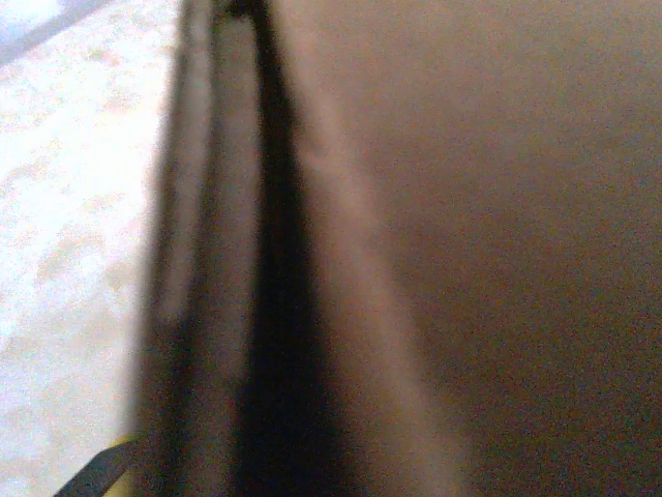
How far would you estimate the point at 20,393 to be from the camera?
15.7cm

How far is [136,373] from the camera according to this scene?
0.16 metres

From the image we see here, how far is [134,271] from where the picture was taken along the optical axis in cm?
18.5

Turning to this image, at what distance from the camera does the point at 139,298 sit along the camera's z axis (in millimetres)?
178

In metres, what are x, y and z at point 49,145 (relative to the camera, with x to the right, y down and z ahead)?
(-0.156, -0.060, 0.228)

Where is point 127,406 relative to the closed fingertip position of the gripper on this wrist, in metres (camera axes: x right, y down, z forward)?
(-0.076, 0.025, 0.061)

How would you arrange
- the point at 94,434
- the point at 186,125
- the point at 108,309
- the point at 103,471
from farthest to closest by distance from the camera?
1. the point at 186,125
2. the point at 108,309
3. the point at 94,434
4. the point at 103,471

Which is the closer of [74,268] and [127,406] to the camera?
[127,406]

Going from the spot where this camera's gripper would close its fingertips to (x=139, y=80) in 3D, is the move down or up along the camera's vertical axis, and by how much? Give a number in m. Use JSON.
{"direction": "up", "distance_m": 0.144}

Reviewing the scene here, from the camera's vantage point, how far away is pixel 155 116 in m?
0.24

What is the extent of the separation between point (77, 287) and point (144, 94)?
0.436 feet

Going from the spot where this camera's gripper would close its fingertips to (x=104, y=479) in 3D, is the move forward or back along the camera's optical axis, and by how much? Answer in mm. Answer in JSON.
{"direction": "back", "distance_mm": 39}

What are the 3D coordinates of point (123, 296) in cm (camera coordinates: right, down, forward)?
(-8.9, 2.0, 17.9)

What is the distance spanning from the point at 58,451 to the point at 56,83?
22.4 centimetres

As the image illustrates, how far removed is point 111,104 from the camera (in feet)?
0.81

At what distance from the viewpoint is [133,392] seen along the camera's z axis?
15.7 centimetres

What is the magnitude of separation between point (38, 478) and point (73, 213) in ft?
0.39

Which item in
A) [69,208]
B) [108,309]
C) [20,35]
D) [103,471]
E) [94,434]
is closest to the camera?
[103,471]

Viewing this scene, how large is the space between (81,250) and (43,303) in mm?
29

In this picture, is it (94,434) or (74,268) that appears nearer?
(94,434)

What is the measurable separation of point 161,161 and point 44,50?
146 millimetres

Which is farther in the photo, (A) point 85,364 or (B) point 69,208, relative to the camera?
(B) point 69,208

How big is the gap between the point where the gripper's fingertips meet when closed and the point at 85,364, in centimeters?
12.0

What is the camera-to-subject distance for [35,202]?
0.676 ft

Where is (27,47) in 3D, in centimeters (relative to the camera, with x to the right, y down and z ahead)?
(-20.8, -14.3, 28.2)

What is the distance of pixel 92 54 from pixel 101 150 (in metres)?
0.10

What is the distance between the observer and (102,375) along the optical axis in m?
0.16
